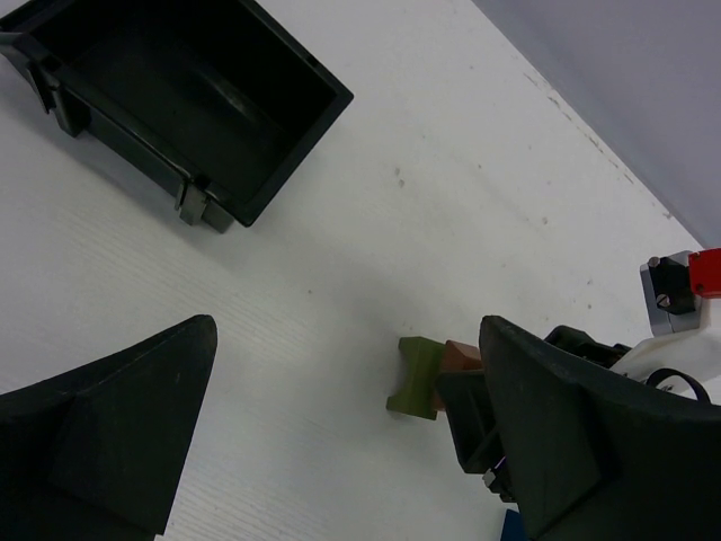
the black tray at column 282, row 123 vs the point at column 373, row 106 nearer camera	the black tray at column 282, row 123
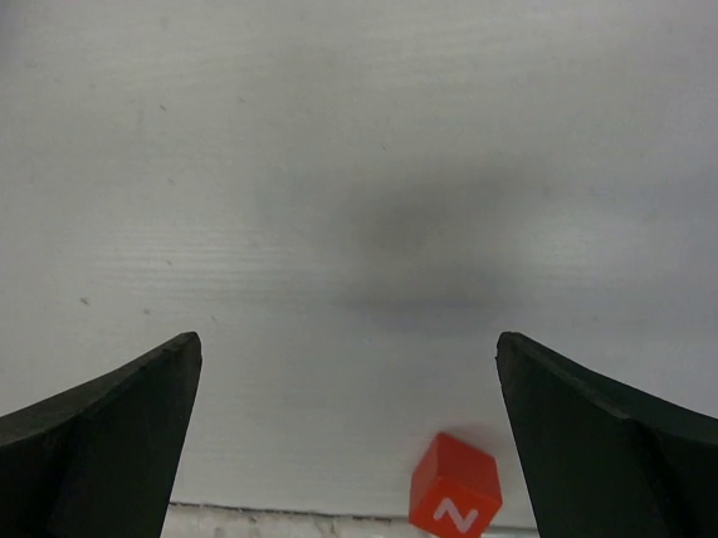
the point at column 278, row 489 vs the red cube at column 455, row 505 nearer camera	the red cube at column 455, row 505
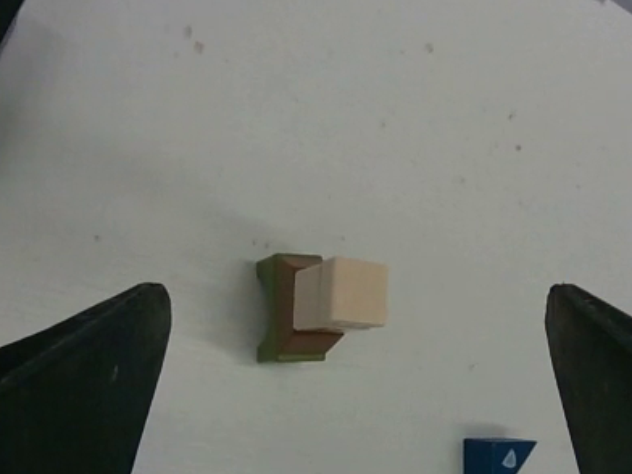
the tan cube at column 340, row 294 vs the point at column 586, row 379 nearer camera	the point at column 586, row 379
